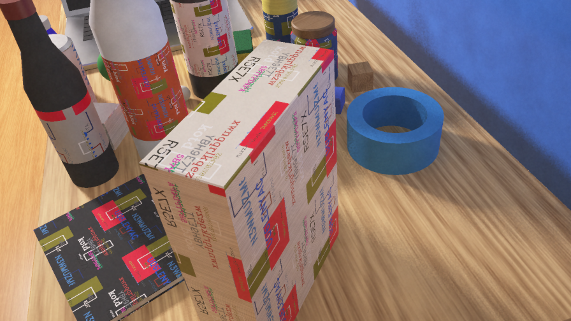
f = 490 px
the cube seen at (360, 76) minus the bottle seen at (60, 99) depth:
168 millimeters
nearer the camera, the box seen at (253, 185) or the surface at (16, 50):
the box seen at (253, 185)
estimated depth of the surface at (436, 46):
945 millimeters
the cube seen at (360, 76) distance from the bottle seen at (60, 99):
388 millimeters
the surface at (93, 70) depth from viewpoint:
825 millimeters
range to the surface at (65, 53):
629 millimeters
the surface at (146, 134) distance to camera:
589 millimeters
